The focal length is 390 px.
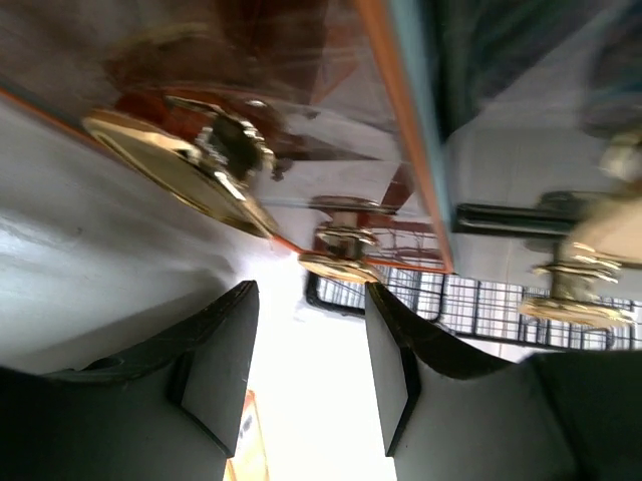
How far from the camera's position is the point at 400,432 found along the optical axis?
0.08 meters

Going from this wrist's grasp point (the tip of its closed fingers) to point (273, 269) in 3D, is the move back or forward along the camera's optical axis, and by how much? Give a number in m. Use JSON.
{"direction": "forward", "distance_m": 0.029}

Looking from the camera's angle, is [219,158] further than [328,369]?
No

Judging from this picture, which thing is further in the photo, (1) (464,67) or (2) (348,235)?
(2) (348,235)

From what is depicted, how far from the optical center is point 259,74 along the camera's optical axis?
0.05 m

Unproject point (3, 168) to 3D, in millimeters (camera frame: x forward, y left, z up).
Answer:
(75, 62, 15)

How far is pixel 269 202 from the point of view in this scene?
0.370 ft

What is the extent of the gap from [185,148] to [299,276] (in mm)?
153

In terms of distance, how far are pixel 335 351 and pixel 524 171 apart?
22.4 cm

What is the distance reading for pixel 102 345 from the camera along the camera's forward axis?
10.0cm

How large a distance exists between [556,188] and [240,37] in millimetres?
60

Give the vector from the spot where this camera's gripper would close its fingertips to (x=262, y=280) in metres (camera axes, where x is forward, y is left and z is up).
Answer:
(0.021, 0.021, 0.001)

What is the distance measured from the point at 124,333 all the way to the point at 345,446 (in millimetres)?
264

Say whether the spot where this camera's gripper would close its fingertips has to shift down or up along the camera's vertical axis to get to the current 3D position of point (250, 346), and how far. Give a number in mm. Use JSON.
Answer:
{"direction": "down", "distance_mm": 19}

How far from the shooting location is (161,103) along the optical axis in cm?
6.6

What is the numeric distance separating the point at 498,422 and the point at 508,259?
0.09 meters

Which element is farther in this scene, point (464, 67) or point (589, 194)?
point (589, 194)

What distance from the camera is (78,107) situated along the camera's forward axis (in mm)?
74

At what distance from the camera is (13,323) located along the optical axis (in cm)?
8.0

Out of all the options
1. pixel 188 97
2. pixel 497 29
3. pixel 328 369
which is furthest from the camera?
pixel 328 369

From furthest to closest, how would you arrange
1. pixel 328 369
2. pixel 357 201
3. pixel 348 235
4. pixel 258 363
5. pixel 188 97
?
pixel 328 369
pixel 258 363
pixel 348 235
pixel 357 201
pixel 188 97

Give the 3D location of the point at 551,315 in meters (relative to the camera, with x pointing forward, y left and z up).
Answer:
(0.116, -0.068, -0.021)

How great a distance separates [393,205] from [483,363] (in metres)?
0.04

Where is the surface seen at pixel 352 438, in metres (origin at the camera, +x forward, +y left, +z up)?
(0.335, -0.025, -0.165)

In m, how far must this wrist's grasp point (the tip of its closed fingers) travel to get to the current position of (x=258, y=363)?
0.05

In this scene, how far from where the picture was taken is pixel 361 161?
0.239 feet

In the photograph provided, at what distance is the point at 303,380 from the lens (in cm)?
22.4
